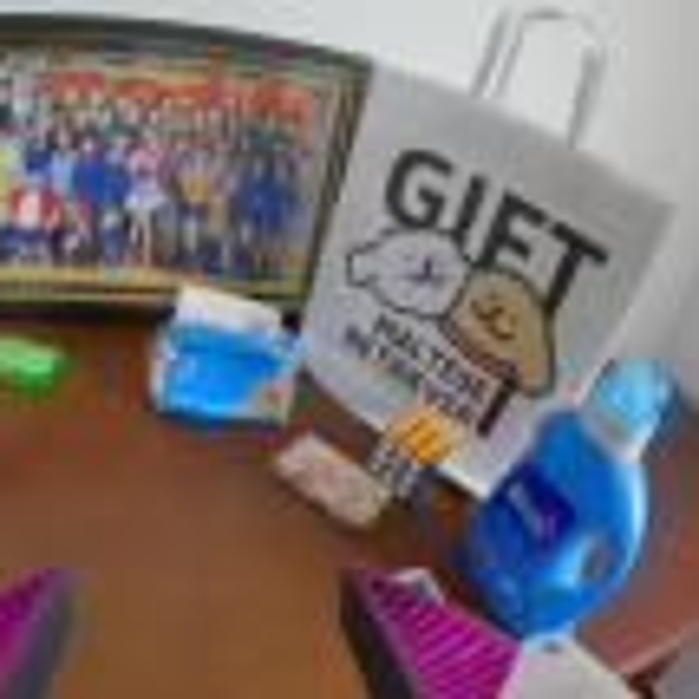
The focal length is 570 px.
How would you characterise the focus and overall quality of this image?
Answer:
The image is blurry and low in resolution, although the scene is adequately lit.
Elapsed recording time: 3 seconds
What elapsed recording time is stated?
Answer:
The stated elapsed recording time is 3 seconds.
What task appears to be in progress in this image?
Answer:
The gripper appears to be open above the table, but the specific task is not clear from this single image.
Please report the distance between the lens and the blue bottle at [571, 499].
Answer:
407 mm.
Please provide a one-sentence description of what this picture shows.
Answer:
A gripper with magenta ribbed fingers is positioned over a brown table holding a paper gift bag, a framed picture, a blue bottle, a tissue pack, a puzzle cube and a few other small items.
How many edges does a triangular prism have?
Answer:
Nine edges
